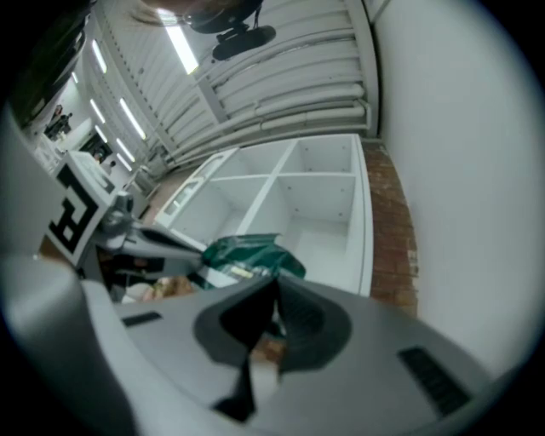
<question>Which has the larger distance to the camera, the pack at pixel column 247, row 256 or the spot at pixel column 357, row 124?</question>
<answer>the spot at pixel column 357, row 124</answer>
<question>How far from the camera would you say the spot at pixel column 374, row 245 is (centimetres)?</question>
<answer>45.9 centimetres</answer>
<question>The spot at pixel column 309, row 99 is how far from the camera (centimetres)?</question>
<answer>81.5 centimetres</answer>
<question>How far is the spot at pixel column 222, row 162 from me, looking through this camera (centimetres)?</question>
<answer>69.9 centimetres</answer>
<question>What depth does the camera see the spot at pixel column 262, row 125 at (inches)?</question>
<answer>46.0 inches</answer>
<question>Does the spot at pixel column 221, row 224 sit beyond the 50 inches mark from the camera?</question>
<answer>no</answer>
